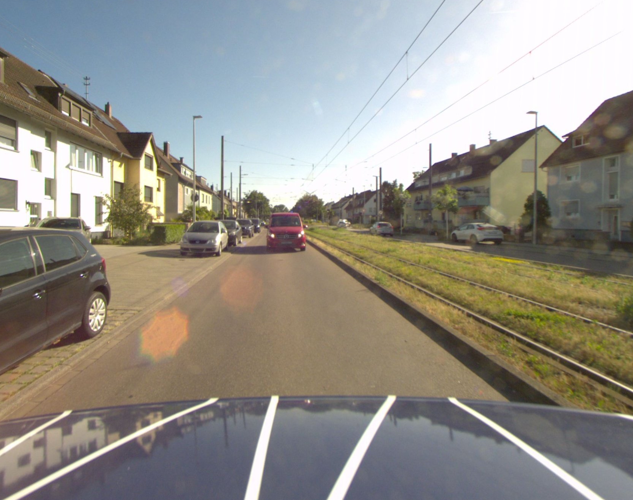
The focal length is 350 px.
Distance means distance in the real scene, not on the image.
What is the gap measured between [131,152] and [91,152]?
5156 millimetres

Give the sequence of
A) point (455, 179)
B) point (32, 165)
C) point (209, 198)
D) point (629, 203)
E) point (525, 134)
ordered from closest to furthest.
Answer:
point (32, 165) < point (629, 203) < point (525, 134) < point (455, 179) < point (209, 198)

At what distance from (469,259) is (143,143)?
24763mm

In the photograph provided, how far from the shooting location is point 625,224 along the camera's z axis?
25.2 m

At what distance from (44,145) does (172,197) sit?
80.1 ft

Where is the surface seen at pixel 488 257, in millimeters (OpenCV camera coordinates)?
(6846, 250, 15165)

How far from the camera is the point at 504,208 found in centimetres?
3965

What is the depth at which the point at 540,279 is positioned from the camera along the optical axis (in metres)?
10.1

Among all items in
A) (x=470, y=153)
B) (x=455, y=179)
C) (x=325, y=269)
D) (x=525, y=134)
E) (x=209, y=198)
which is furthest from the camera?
(x=209, y=198)

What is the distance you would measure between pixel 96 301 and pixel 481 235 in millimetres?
23922

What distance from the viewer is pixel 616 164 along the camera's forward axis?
1024 inches

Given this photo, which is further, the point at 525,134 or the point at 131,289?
the point at 525,134

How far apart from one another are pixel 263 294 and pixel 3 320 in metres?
5.20

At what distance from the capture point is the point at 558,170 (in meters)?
30.5

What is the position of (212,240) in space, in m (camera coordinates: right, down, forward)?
(-4.27, -0.38, 13.51)

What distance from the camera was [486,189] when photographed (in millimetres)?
40481

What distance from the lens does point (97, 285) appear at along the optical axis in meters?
4.35

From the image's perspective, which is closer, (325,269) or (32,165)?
(325,269)

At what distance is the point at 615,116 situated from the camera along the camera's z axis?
92.2 feet

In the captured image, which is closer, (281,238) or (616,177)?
(281,238)

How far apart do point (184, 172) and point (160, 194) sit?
1198 centimetres

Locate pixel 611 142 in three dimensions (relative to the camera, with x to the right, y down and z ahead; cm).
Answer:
(2034, -768, 2642)

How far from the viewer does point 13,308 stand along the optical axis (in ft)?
9.57
